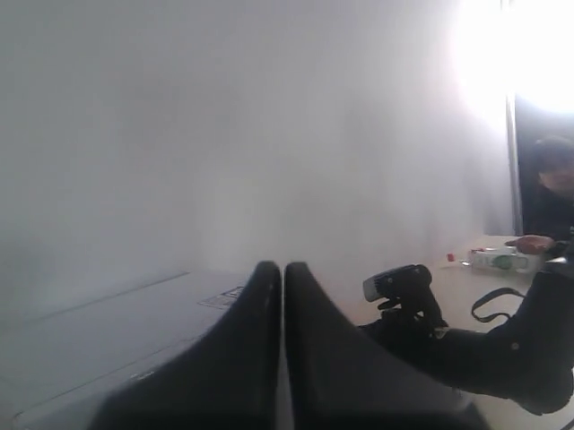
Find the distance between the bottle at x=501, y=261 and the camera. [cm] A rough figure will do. 156 centimetres
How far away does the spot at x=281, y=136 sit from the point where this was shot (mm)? 1062 millimetres
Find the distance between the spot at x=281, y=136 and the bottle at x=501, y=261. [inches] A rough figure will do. 39 inches
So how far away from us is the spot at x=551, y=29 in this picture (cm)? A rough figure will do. 231 centimetres
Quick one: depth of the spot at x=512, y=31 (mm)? 2417 millimetres
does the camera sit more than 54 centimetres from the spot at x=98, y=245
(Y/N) Y
